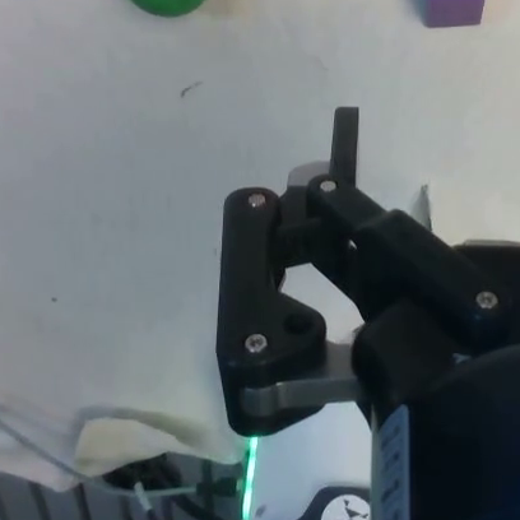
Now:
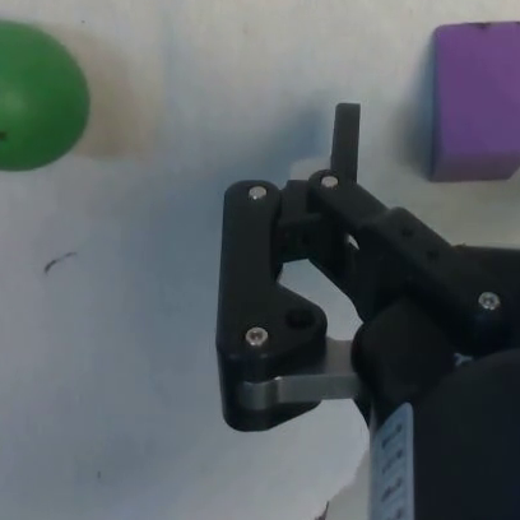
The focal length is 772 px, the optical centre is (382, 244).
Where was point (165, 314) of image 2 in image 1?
[257, 127]
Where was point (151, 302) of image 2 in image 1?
[248, 119]
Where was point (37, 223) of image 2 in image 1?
[178, 61]
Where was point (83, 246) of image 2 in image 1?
[206, 77]
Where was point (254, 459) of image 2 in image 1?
hidden
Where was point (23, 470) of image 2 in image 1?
[165, 246]
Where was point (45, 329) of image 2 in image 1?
[181, 138]
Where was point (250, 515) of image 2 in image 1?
[317, 287]
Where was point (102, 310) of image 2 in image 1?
[217, 124]
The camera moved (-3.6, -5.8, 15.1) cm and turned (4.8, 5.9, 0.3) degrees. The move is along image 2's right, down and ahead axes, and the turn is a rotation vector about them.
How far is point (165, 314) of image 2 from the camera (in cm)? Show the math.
In image 1: (257, 127)
Lens distortion: small
Without the rotation = (257, 127) rotated by (-4.8, -5.9, -0.3) degrees = (175, 192)
Shift in y = 192 - 314 = -122 px
Pixels from centre = 192 - 244 = -52 px
Depth = (focal length * move down - pixels from centre * move ahead) / shift = (772 * (-5.8) - (-52) * 15.1) / (-122) = (-4477.6 - (-785.2)) / (-122) = -3692.4 / (-122) = 30.3 cm
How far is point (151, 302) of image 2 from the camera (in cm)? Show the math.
In image 1: (248, 119)
Lens distortion: small
Without the rotation = (248, 119) rotated by (-4.8, -5.9, -0.3) degrees = (166, 183)
Shift in y = 183 - 302 = -119 px
Pixels from centre = 183 - 244 = -61 px
Depth = (focal length * move down - pixels from centre * move ahead) / shift = (772 * (-5.8) - (-61) * 15.1) / (-119) = (-4477.6 - (-921.1)) / (-119) = -3556.5 / (-119) = 29.9 cm
